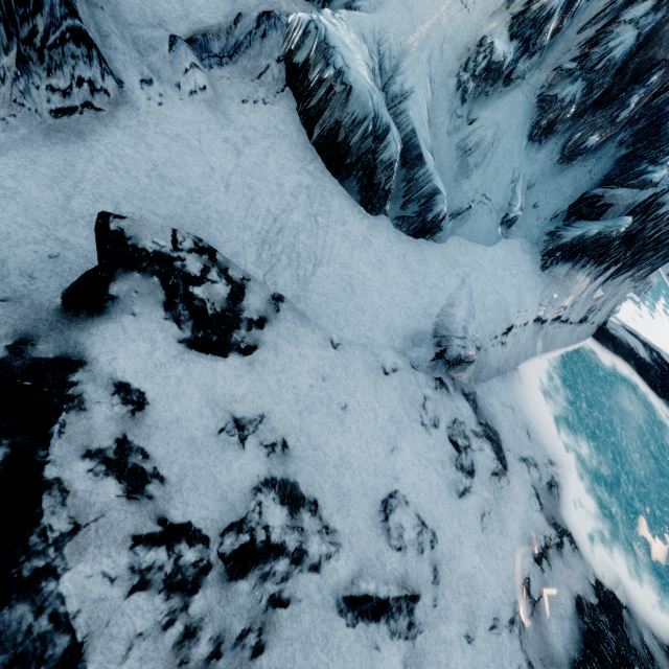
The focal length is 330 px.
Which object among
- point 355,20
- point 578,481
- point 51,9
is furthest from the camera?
point 578,481

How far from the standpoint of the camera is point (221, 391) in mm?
4797

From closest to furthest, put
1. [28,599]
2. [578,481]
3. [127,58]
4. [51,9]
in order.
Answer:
[28,599], [51,9], [127,58], [578,481]

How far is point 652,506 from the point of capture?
37.3ft

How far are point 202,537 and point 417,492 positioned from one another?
3.65m

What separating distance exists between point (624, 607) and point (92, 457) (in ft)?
37.9

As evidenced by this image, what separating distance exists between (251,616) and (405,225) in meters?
7.14

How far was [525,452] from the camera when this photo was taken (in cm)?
838

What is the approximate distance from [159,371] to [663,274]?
40.0 meters

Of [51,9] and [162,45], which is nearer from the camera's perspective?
[51,9]

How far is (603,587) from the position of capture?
25.7 feet

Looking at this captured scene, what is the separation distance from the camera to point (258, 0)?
235 inches

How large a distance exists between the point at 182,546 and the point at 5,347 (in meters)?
3.06

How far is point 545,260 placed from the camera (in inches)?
392

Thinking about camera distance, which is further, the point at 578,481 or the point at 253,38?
the point at 578,481

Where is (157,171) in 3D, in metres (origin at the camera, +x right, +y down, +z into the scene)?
(-2.71, -2.49, 5.12)

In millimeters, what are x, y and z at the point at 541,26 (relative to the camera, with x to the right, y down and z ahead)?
(4291, -6367, 6918)

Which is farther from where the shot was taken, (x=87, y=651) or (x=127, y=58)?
(x=127, y=58)

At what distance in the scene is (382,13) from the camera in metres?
6.53

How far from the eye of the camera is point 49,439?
3.50 meters

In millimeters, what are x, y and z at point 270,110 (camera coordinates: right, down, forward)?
(-1191, -4153, 6195)

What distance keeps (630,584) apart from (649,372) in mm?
10883

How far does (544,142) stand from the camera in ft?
28.1
